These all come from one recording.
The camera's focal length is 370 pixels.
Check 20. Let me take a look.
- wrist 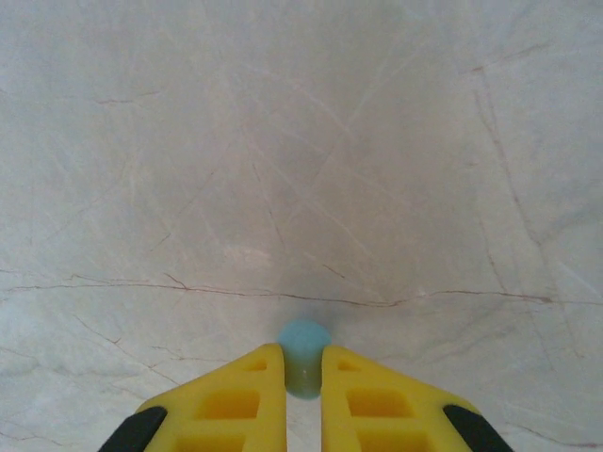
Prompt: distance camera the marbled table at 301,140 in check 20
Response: 3 inches

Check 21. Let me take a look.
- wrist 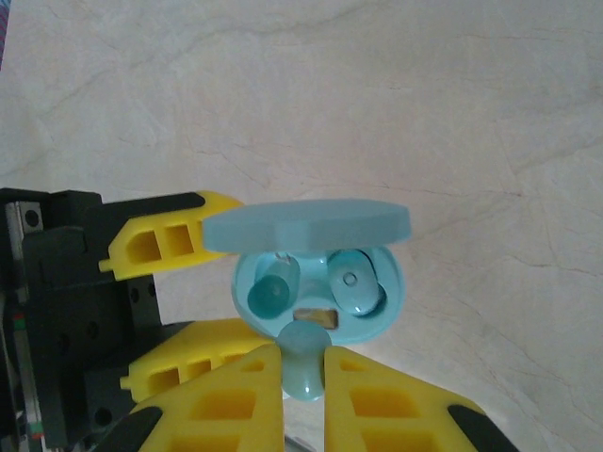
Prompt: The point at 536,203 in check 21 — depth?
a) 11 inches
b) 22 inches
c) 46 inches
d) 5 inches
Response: a

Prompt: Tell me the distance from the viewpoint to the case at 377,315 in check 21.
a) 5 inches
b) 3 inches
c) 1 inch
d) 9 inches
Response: a

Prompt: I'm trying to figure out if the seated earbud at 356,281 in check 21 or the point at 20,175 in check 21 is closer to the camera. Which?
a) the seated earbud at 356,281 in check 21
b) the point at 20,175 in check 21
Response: a

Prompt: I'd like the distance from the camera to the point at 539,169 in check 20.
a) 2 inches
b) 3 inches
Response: b

